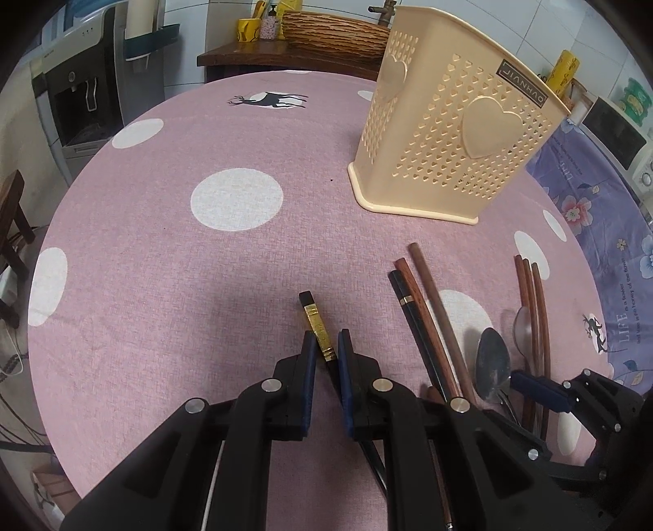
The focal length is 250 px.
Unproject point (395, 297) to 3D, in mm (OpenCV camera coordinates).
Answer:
(43, 15, 155)

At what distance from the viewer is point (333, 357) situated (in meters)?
0.12

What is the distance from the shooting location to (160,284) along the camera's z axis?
4.95 inches

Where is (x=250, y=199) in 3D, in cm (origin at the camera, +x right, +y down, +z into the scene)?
(-5.6, -5.5, 17.2)

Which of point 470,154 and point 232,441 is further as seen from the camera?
point 470,154

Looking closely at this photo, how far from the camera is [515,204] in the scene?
27.8cm

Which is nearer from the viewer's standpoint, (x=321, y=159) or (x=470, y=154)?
(x=470, y=154)

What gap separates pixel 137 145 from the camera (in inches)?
7.29

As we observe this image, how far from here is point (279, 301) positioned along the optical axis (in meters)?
0.14

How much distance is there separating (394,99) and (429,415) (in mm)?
161

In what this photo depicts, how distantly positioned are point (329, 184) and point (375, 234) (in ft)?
0.19

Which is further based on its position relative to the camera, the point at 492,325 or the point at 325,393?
the point at 492,325

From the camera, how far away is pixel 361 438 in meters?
0.07

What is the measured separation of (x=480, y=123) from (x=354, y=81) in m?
0.40

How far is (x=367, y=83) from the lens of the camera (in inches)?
15.55

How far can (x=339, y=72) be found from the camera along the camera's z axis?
1.677 ft

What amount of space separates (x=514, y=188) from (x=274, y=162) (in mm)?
373
